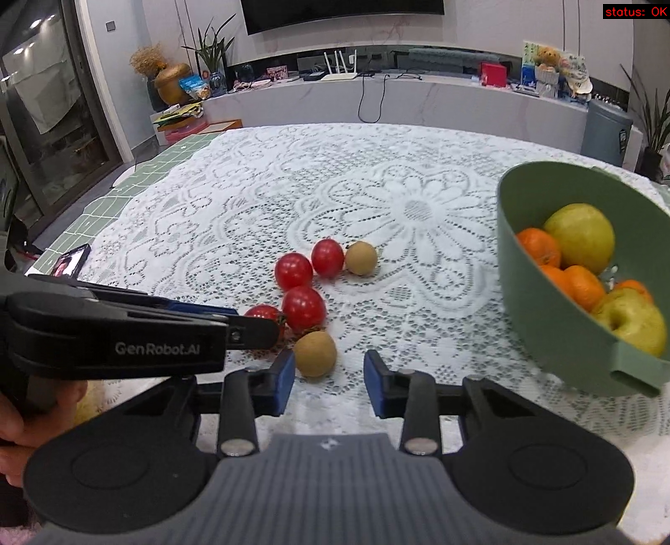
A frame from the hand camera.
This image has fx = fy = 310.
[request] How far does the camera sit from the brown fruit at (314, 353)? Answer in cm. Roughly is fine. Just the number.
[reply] 18
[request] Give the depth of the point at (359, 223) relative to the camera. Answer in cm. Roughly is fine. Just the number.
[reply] 30
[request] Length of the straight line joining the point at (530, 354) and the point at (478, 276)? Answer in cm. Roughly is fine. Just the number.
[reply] 8
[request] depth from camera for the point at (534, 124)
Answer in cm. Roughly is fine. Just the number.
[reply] 121
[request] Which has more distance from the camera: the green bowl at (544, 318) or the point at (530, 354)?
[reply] point at (530, 354)
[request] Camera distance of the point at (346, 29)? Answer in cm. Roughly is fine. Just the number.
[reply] 141
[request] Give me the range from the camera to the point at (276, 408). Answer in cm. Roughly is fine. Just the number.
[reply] 9
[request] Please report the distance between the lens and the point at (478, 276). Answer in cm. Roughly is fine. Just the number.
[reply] 23
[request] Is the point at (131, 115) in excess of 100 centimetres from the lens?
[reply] yes
